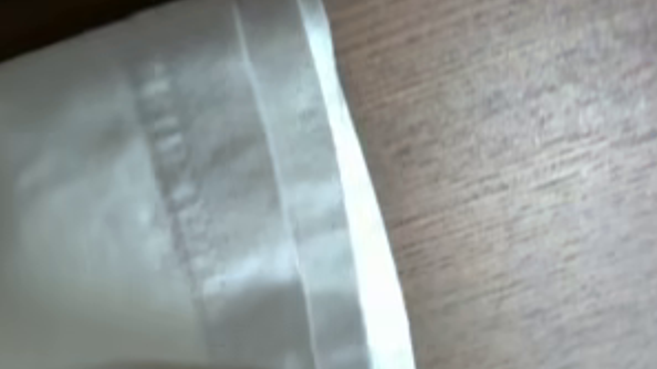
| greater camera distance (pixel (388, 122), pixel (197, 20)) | pixel (388, 122) |
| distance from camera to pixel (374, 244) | 0.175 m |
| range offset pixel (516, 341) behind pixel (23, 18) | 0.077 m |
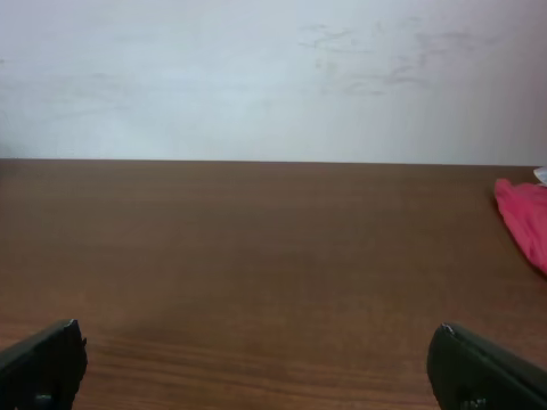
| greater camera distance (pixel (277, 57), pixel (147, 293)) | pixel (277, 57) |
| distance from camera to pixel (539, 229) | 0.427 m |
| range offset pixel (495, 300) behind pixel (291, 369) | 0.061 m |
